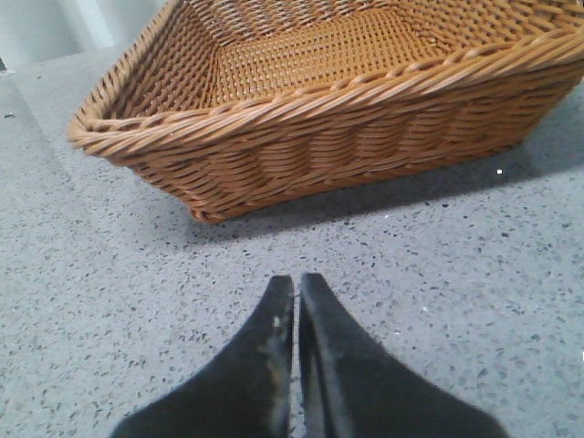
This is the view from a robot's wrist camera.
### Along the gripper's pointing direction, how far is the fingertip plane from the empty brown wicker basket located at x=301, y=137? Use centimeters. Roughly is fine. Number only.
8

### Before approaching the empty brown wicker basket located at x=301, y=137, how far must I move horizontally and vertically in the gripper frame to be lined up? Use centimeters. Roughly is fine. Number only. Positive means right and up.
(1, 3)

